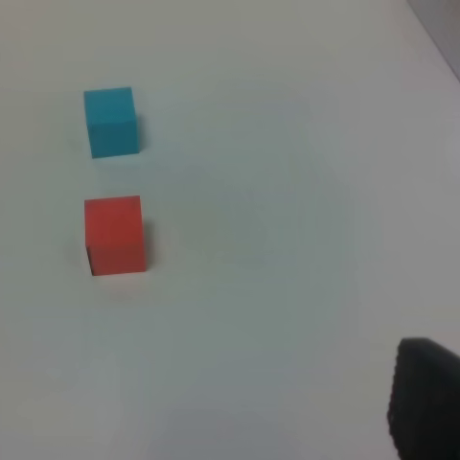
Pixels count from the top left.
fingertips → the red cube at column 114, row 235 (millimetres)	272
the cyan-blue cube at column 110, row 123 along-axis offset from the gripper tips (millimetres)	359
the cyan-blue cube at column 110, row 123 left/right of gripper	left
